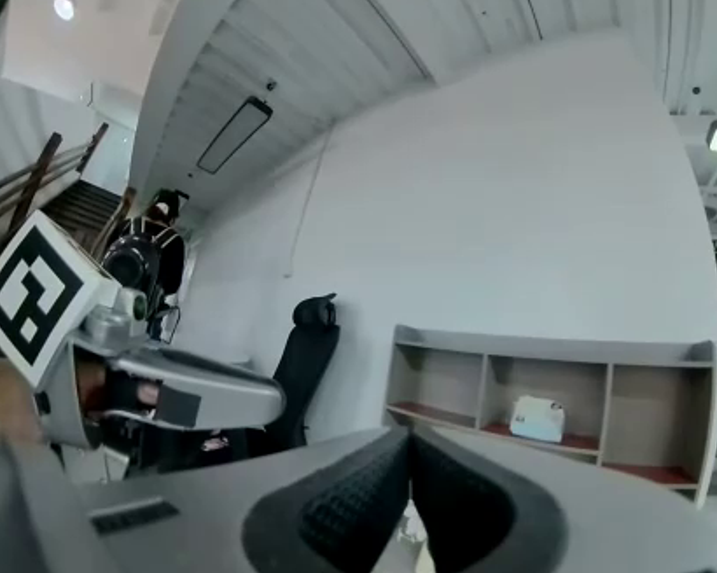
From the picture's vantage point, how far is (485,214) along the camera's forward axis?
86.9 cm

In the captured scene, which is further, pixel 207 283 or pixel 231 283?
pixel 207 283

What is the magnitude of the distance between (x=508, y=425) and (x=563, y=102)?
1.228 meters

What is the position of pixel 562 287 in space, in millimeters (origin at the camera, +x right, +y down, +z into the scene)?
(582, -2, 625)

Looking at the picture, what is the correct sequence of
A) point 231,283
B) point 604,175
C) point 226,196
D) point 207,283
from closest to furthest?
1. point 604,175
2. point 231,283
3. point 207,283
4. point 226,196

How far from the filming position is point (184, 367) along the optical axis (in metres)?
0.142

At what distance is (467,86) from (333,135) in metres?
1.088

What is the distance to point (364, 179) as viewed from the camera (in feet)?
4.698

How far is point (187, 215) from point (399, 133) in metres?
4.244

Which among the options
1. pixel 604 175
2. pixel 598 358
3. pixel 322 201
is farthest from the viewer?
pixel 322 201

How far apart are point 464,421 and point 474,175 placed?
2.953ft

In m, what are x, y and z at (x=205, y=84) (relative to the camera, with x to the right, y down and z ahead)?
(-1.266, -1.581, 1.734)

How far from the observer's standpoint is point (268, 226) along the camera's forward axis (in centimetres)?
215.5

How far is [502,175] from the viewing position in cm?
85.9

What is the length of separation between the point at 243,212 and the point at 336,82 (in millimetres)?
1665

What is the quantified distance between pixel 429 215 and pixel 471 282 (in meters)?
0.360

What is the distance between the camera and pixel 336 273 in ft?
4.406

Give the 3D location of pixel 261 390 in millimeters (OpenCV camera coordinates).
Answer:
(-62, 64, 158)

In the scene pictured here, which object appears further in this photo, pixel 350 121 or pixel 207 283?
pixel 207 283

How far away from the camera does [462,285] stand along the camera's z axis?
855mm

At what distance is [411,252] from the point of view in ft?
3.452

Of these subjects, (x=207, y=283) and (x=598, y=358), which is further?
(x=207, y=283)

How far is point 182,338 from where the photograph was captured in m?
3.302
